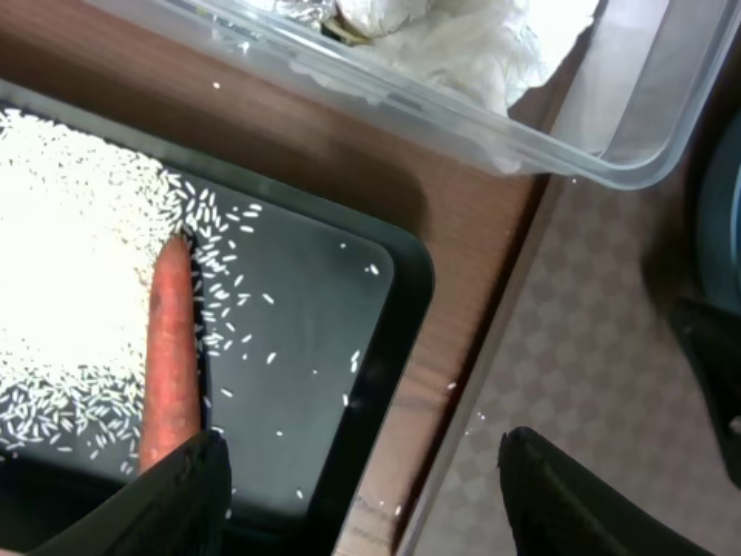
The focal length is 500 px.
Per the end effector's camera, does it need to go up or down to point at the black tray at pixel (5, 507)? down
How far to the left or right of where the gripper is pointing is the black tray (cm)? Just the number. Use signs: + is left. +16.9
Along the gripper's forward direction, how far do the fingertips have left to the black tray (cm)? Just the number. 9.3
